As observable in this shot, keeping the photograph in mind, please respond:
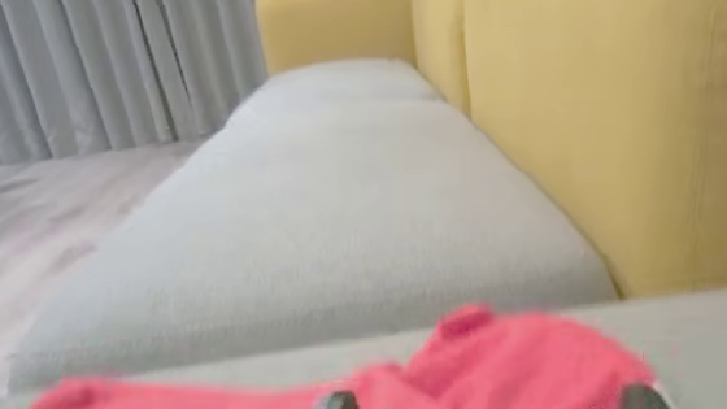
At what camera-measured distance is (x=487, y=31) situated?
1270 millimetres

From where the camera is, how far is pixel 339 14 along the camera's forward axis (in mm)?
2773

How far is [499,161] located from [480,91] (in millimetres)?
495

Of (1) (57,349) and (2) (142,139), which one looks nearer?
(1) (57,349)

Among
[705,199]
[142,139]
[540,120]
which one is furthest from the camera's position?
[142,139]

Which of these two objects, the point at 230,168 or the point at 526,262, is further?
the point at 230,168

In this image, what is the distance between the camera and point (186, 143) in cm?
373.1

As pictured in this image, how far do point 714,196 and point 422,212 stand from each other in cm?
29.0

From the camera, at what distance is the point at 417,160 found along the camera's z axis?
0.897 metres

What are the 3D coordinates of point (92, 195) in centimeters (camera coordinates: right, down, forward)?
(-103.9, -1.4, 278.9)

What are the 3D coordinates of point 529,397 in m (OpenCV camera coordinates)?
(0.068, 0.079, 0.254)

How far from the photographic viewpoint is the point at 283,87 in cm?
208.7

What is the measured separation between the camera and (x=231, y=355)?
552 millimetres

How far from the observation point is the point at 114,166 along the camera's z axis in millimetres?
3279

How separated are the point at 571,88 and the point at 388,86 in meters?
1.110

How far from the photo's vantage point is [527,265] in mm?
573

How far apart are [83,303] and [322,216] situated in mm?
236

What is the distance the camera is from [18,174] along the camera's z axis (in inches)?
136.59

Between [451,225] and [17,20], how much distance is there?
140.05 inches

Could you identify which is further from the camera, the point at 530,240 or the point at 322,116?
the point at 322,116

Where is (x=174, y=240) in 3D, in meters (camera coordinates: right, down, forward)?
(-0.190, 0.041, 0.708)

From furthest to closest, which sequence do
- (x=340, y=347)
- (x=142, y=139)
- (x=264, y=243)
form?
(x=142, y=139) > (x=264, y=243) > (x=340, y=347)

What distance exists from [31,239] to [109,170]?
0.977 meters
